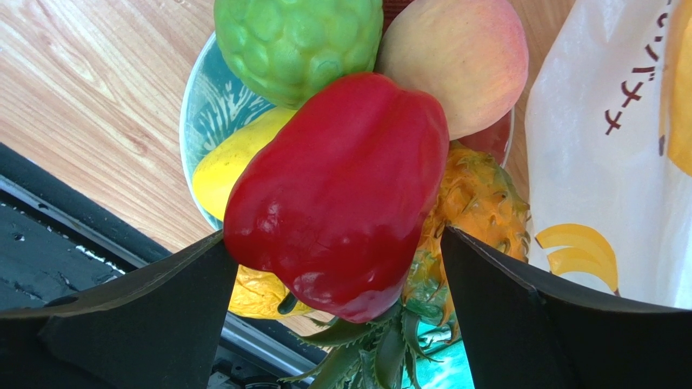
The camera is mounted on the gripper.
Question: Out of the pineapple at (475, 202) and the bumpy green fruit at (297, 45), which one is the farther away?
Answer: the pineapple

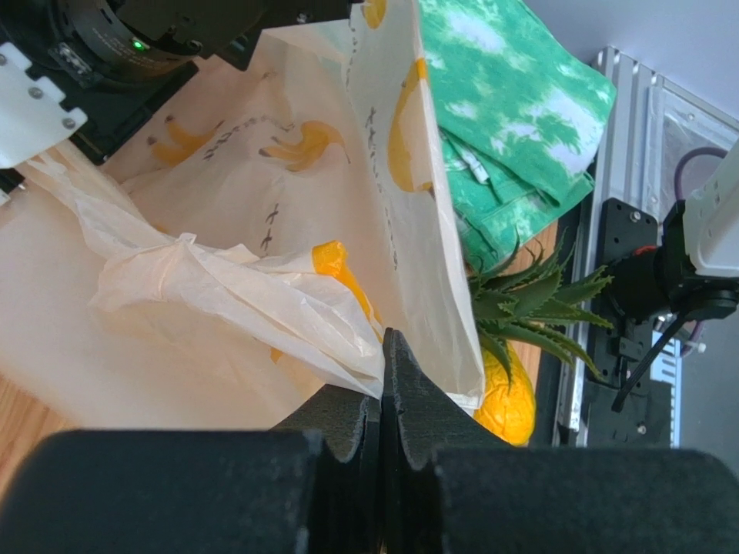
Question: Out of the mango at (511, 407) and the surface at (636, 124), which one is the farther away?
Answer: the surface at (636, 124)

